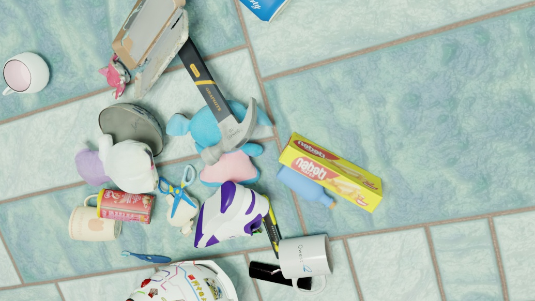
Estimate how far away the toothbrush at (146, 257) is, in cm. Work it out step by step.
Opposite edges: (120, 254), (171, 261)
Physical size across the view ≈ 12.4 cm
Apparent size = √((171 - 120)² + (261 - 254)²) = 51 px
Focal length ≈ 470 px
Depth = focal length · physical size / apparent size = 470 · 12.4 / 51 = 114.3 cm
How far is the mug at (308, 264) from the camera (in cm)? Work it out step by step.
Opposite edges: (308, 235), (308, 294)
Physical size across the view ≈ 12.4 cm
Apparent size = 294 - 235 = 59 px
Depth = focal length · physical size / apparent size = 470 · 12.4 / 59 = 98.8 cm
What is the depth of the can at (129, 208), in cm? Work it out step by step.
Opposite edges: (96, 201), (151, 209)
Physical size across the view ≈ 12.7 cm
Apparent size = √((151 - 96)² + (209 - 201)²) = 56 px
Depth = focal length · physical size / apparent size = 470 · 12.7 / 56 = 106.6 cm
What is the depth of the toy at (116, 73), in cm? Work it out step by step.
Opposite edges: (114, 52), (117, 99)
Physical size across the view ≈ 10.0 cm
Apparent size = √((117 - 114)² + (99 - 52)²) = 47 px
Depth = focal length · physical size / apparent size = 470 · 10.0 / 47 = 100.0 cm
